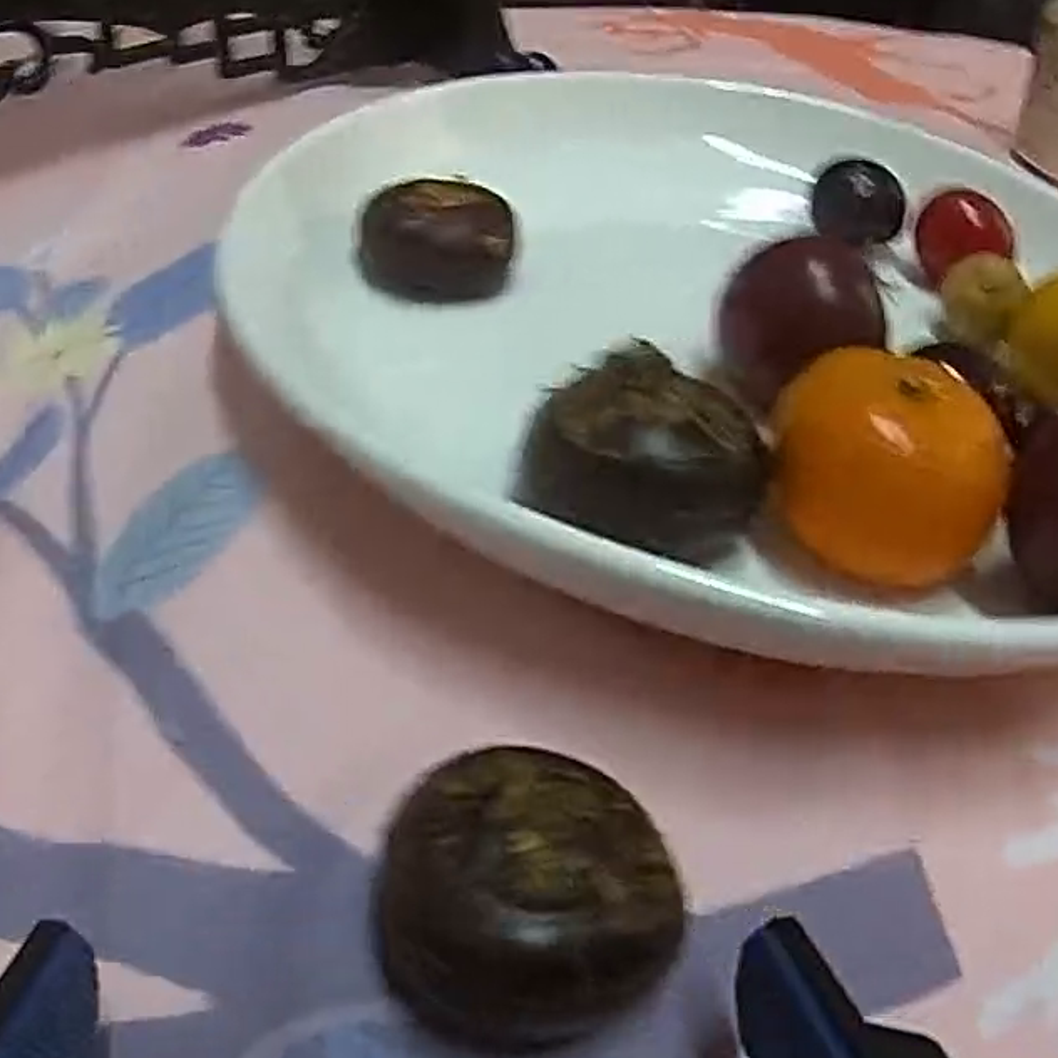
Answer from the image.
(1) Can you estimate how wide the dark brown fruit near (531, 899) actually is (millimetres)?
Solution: About 38mm
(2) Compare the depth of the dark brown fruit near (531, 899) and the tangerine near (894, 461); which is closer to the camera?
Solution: The dark brown fruit
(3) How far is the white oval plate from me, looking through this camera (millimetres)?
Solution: About 287mm
